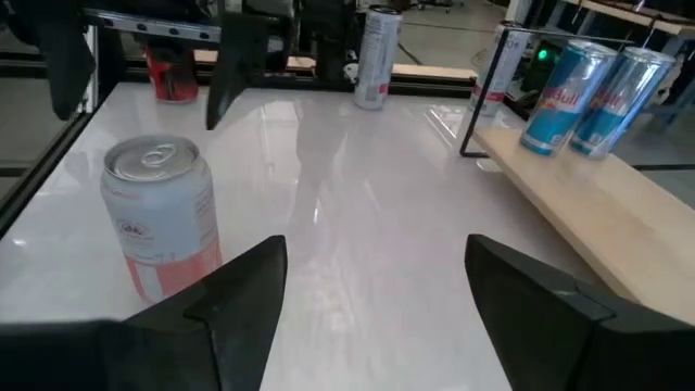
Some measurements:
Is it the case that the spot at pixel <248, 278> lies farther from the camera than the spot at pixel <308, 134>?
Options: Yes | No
No
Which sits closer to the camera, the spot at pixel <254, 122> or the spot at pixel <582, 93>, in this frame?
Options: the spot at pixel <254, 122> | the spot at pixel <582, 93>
the spot at pixel <582, 93>
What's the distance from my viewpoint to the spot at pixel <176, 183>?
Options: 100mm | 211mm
211mm
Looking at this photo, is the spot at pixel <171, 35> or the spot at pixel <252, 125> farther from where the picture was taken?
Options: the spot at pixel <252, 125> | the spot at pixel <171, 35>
the spot at pixel <252, 125>
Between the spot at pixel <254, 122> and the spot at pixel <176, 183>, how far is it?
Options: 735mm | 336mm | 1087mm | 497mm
336mm
